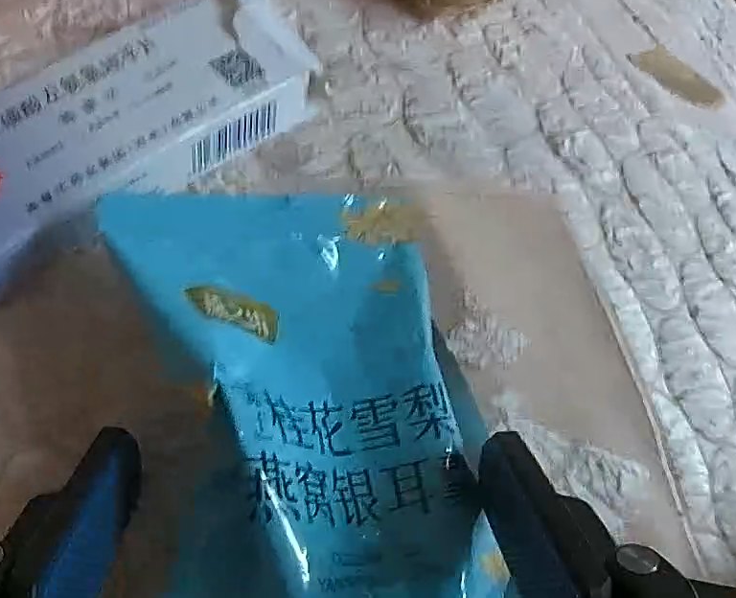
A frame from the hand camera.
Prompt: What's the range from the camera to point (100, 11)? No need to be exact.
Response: About 7 inches

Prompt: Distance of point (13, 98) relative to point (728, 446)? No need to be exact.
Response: About 9 inches

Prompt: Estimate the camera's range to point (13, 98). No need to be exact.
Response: About 5 inches

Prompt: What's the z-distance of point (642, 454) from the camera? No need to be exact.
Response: About 6 inches

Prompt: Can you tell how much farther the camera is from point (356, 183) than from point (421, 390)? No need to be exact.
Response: About 2 inches

